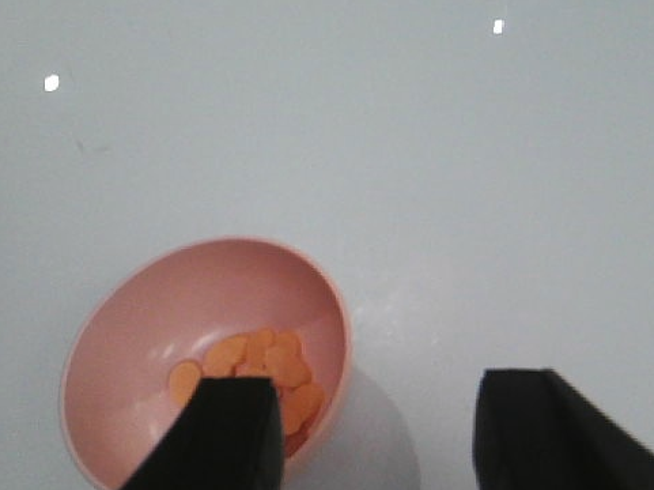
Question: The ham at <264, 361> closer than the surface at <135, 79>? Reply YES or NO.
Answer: YES.

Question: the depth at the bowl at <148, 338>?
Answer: 353 millimeters.

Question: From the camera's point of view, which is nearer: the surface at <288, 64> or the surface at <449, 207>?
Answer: The surface at <449, 207>.

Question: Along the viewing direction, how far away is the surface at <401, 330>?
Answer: 355 millimeters.

